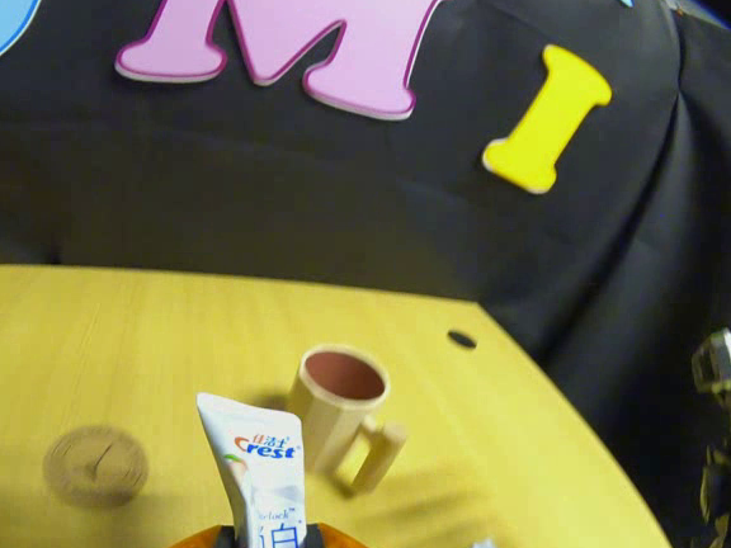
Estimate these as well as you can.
1. Say how far the spot at pixel 235,154 is from the spot at pixel 210,471. (Unit: centimeters)
About 40.4 cm apart.
2. how far is it the spot at pixel 116,159 to the spot at pixel 75,369
(Unit: centimeters)
Around 28.6 cm, point to point.
3. How far is the spot at pixel 116,159 from me, looking through this camera in centimeters?
I'd say 40.7 cm.
